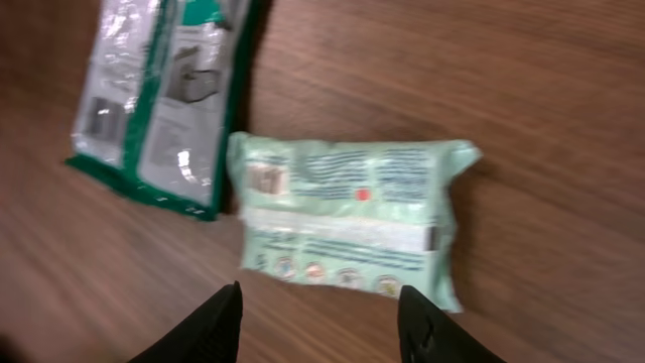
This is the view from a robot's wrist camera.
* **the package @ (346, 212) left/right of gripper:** right
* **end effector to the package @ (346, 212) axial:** 68 mm
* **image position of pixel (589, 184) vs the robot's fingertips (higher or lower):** higher
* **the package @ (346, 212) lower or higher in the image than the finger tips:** higher
